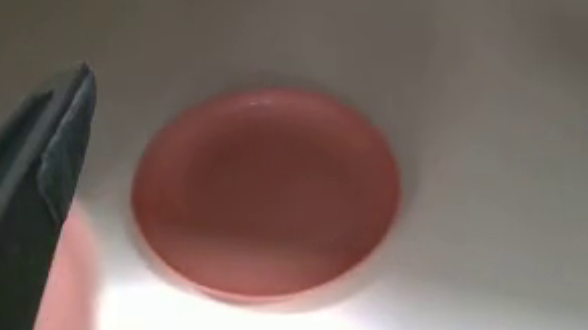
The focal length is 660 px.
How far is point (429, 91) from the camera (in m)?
0.455
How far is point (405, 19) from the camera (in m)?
0.505
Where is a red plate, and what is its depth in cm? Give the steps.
Location: (264, 192)
Edges: (131, 197), (401, 197)
Span in the image = 401 - 131 = 270 px
Real span ~ 16.0 cm
Depth = focal length * real span / span in the image = 660 * 16.0 / 270 = 39.1 cm
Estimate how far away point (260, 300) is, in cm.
35.6
